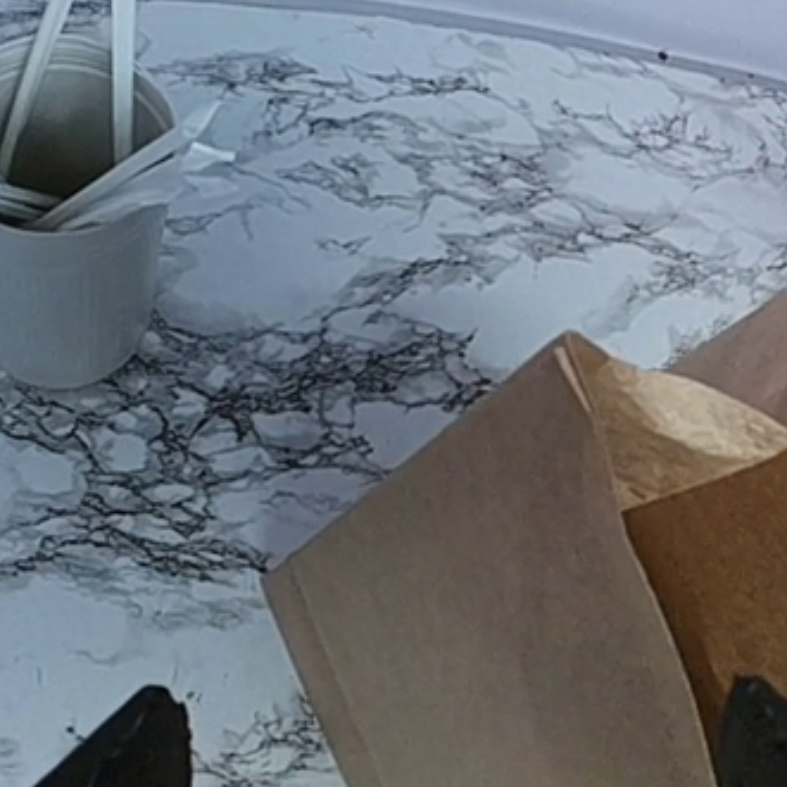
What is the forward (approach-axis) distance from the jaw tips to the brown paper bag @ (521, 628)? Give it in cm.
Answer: Approx. 6.6 centimeters.
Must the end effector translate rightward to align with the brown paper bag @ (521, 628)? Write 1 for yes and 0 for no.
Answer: 1
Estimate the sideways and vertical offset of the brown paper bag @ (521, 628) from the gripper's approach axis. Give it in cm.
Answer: 1.6 centimeters to the right and 5.2 centimeters down.
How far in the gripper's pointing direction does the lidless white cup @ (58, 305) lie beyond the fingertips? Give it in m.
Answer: 0.228 meters.
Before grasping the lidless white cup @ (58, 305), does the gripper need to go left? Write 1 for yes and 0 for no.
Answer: 1
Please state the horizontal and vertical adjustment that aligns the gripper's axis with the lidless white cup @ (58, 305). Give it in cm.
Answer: 16.8 centimeters to the left and 4.4 centimeters down.
